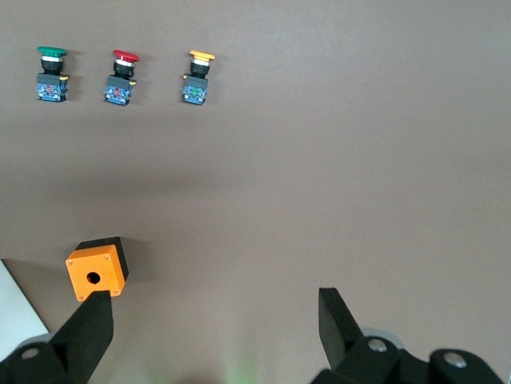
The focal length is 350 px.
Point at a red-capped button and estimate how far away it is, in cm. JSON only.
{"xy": [122, 55], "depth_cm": 51.5}
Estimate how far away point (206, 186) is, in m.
0.604
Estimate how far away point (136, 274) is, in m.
0.637
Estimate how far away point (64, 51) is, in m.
0.518
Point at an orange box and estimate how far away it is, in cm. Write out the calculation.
Location: (95, 265)
Opposite edges: (70, 276), (125, 262)
Size in the image = √((125 − 70)² + (276 − 262)²) = 57 px
Actual size ≈ 8.8 cm
Depth = focal length × actual size / size in the image = 350 × 8.8 / 57 = 54.0 cm
